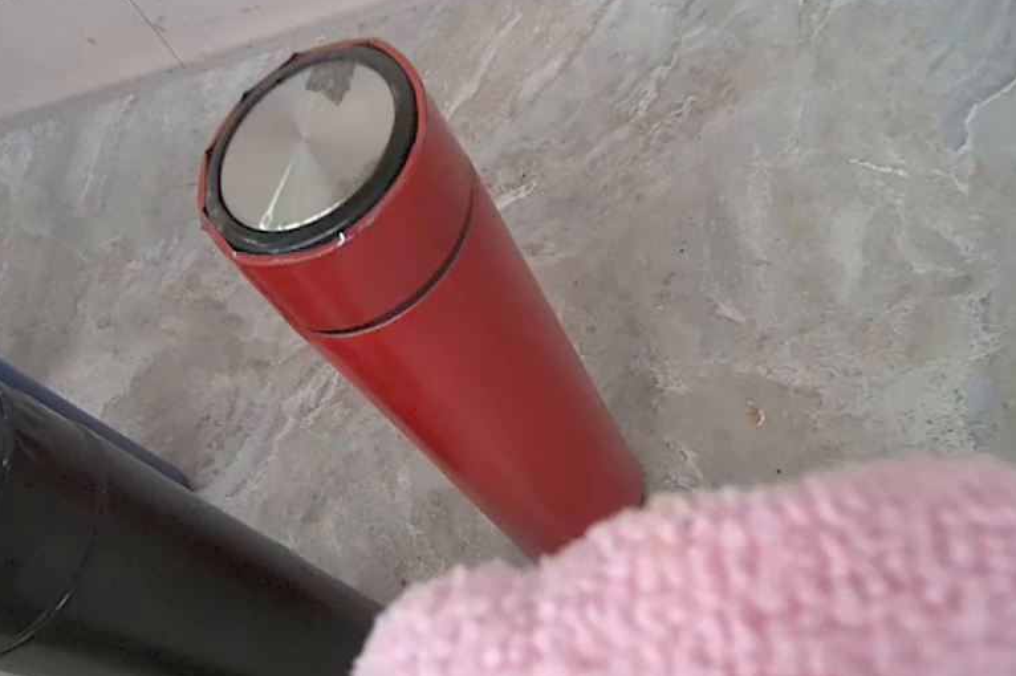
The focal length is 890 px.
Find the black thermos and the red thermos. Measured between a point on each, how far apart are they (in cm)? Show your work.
Black thermos: at (64, 566), depth: about 22.4 cm
Red thermos: at (422, 320), depth: about 23.1 cm
Gap in the image plane: about 10.6 cm
Depth gap = 23.1 - 22.4 = 0.7 cm
Distance = sqrt(gap in the image plane^2 + depth gap^2) = sqrt(10.6^2 + 0.7^2) = 10.6 cm
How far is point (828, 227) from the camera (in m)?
0.419
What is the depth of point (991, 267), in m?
0.382
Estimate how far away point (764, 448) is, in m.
0.388
